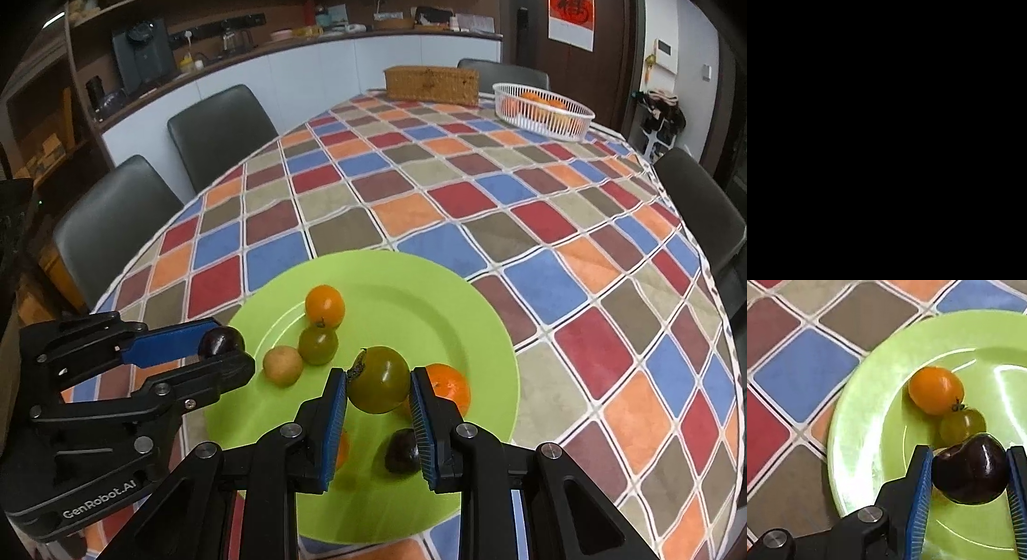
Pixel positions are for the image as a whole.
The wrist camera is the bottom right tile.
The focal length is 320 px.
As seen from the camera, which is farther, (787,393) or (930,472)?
(787,393)

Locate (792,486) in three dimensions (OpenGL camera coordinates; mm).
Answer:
(-62, -43, -196)

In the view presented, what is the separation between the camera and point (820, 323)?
0.268 metres

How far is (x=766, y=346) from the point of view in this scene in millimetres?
259

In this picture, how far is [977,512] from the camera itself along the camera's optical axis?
0.174 metres

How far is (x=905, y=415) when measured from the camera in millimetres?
205

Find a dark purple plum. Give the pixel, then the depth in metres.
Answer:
(971, 476), 0.104 metres

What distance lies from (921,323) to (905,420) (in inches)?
3.01

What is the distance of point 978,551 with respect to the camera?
159mm

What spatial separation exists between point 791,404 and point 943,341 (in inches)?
4.76

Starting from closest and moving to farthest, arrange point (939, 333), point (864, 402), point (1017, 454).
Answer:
point (1017, 454) → point (864, 402) → point (939, 333)

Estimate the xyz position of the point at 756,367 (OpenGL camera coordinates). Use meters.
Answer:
(-0.110, 0.039, -0.249)

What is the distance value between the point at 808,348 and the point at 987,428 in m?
0.154

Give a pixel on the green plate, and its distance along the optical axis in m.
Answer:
(868, 406), 0.201 m

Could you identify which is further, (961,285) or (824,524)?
(961,285)

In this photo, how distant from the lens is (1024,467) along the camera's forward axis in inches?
3.81

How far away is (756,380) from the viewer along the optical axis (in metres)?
0.242

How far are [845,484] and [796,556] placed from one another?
97 millimetres

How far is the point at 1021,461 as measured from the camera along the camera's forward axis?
0.329ft
